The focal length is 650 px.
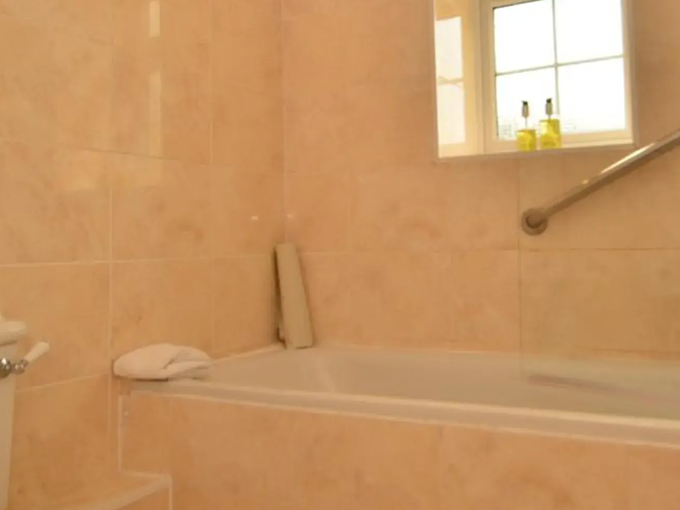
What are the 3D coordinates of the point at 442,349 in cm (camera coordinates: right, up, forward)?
(35, -30, 214)

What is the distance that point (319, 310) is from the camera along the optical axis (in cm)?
242

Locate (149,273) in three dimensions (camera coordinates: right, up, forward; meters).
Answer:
(-0.53, -0.04, 1.97)

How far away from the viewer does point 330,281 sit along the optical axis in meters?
2.39

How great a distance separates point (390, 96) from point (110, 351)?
1.18 meters

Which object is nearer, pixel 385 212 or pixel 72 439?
pixel 72 439

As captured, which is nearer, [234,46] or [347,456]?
[347,456]

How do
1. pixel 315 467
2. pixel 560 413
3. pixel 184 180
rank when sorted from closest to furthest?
pixel 560 413 < pixel 315 467 < pixel 184 180

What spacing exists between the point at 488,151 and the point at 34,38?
1287 mm

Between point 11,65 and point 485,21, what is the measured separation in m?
1.33

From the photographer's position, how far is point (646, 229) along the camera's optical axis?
1711 millimetres

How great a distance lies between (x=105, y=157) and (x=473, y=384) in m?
1.23

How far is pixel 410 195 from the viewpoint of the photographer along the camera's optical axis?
2197mm

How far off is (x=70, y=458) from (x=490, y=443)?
42.5 inches

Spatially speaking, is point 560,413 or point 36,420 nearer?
point 560,413

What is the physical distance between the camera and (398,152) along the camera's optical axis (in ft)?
7.30

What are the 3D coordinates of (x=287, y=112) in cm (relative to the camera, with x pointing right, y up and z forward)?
(-18, 55, 248)

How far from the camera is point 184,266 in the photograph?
2080 millimetres

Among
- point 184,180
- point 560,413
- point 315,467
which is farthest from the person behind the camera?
point 184,180

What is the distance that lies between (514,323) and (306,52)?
1258 mm

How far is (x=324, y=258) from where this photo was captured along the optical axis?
2.40 metres

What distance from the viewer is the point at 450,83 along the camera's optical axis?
2097mm

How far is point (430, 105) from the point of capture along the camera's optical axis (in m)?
2.16
